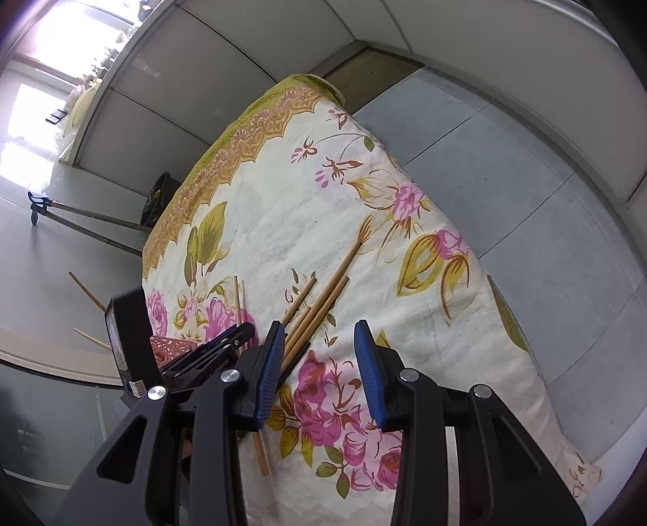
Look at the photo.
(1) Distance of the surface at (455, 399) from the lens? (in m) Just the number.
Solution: 0.066
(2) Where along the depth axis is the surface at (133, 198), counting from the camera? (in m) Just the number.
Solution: 0.899
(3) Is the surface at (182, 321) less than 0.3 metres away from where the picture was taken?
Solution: No.
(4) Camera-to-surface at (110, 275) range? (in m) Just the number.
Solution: 0.639
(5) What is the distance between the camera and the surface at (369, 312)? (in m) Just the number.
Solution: 0.194
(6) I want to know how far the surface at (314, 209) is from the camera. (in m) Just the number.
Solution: 0.259
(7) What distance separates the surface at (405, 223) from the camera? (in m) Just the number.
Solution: 0.196
